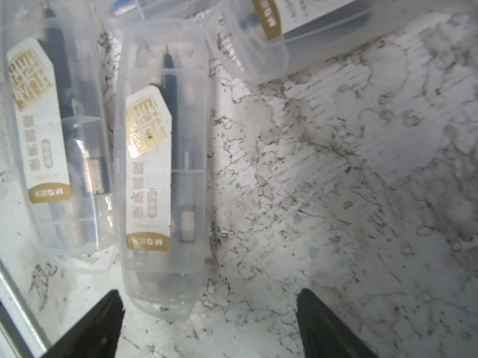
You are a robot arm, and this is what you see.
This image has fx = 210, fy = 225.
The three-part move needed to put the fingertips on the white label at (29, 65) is 9 centimeters to the left, 9 centimeters up and 5 centimeters forward.
